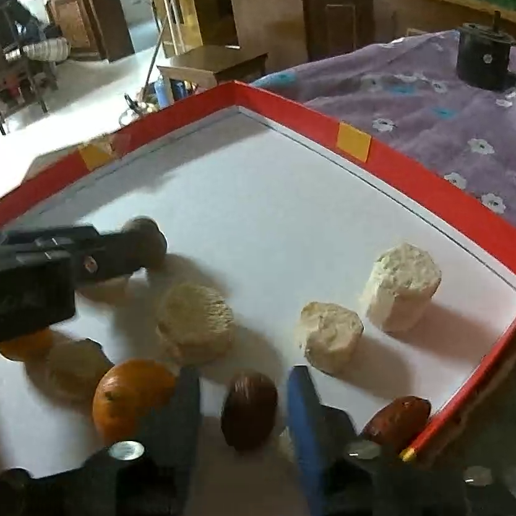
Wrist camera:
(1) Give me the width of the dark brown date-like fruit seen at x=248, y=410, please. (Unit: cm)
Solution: I'd estimate 1.9cm.
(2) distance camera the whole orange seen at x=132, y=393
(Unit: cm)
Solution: Somewhere near 11.5cm.
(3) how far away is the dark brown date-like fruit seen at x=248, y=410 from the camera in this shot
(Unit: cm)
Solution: 12.5cm.
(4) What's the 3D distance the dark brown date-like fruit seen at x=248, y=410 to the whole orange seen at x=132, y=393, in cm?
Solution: I'd say 3.9cm.
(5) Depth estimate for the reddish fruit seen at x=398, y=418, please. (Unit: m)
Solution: The depth is 0.118m.
